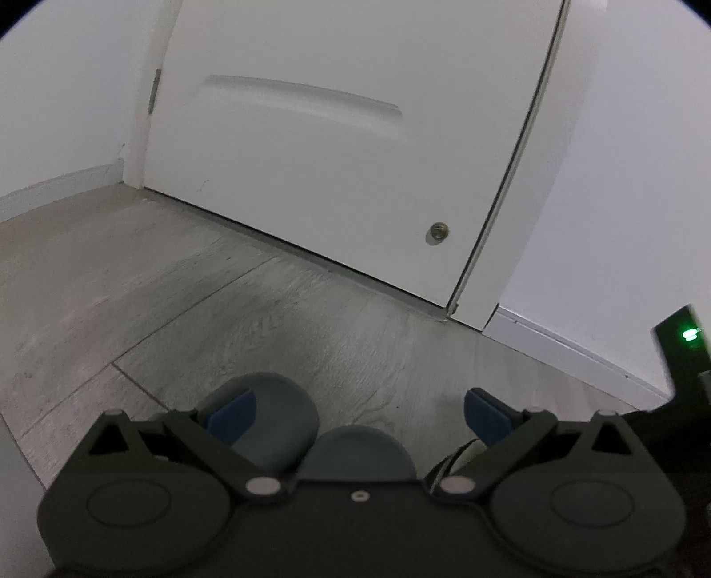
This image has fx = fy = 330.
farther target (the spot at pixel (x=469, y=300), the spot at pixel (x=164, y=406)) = The spot at pixel (x=469, y=300).
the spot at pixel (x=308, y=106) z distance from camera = 52.5 centimeters.
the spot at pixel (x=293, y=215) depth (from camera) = 63.3 centimeters.
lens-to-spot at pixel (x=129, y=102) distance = 62.8 centimeters.
